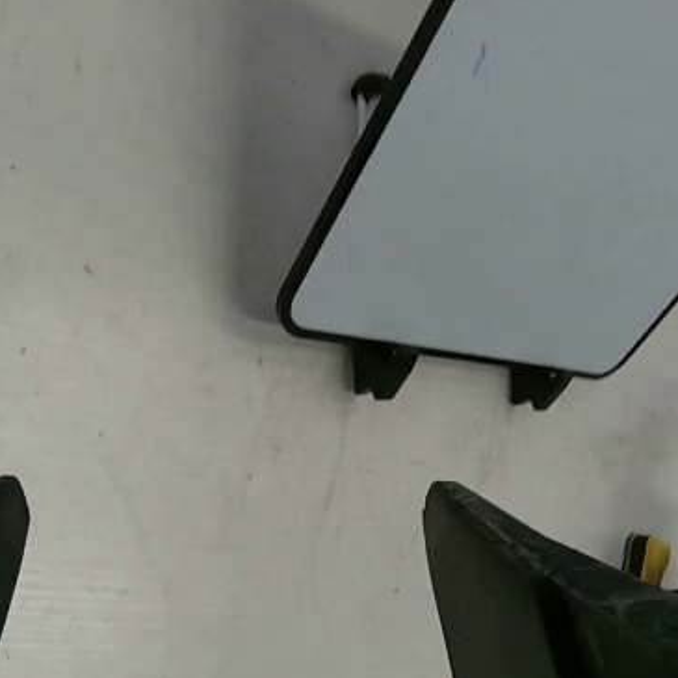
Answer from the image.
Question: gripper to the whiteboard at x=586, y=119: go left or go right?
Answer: Right

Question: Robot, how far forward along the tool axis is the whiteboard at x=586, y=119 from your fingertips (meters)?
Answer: 0.222 m

